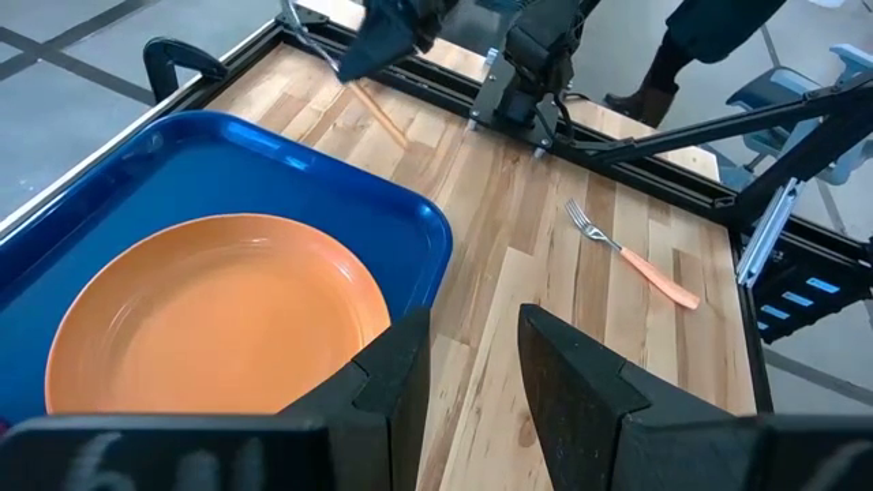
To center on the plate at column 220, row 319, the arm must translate left.
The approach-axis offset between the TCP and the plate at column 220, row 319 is 247 millimetres.
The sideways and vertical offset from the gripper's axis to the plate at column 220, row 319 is 206 millimetres left and 136 millimetres down.
